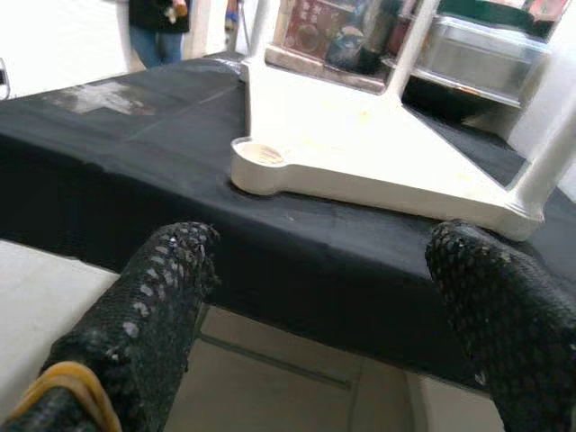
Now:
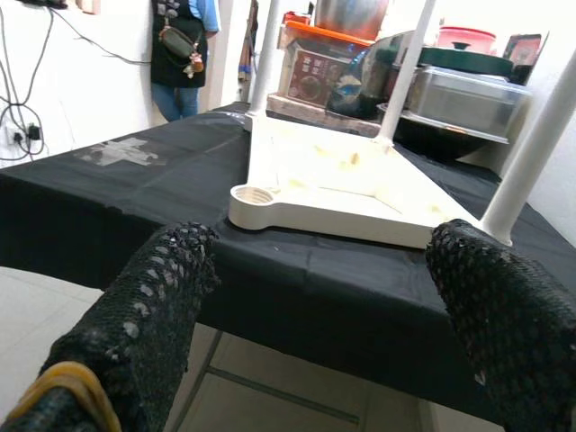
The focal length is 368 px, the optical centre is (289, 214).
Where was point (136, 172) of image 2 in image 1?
[119, 122]
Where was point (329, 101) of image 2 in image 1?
[328, 54]
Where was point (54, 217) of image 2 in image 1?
[19, 173]
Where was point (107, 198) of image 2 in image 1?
[85, 152]
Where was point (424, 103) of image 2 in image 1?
[435, 58]
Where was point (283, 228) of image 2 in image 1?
[296, 194]
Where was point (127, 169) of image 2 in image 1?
[108, 118]
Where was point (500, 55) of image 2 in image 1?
[519, 7]
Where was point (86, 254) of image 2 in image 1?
[62, 218]
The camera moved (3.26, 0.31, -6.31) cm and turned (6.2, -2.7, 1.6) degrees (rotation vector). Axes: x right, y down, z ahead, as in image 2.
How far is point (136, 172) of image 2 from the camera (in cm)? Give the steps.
Same point in image 1: (119, 122)
Lens distortion: small
With the camera's turn undone = (119, 122) rotated by (-6.2, 2.7, -1.6) degrees = (141, 169)
Disparity in x = 141 - 136 = 5 px, too small to triangulate
Depth ≈ 53.0 cm
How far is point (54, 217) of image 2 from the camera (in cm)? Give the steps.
Same point in image 1: (19, 173)
Lens distortion: small
With the camera's turn undone = (19, 173) rotated by (-6.2, 2.7, -1.6) degrees = (46, 221)
Disparity in x = 46 - 54 = -8 px, too small to triangulate
Depth ≈ 43.0 cm
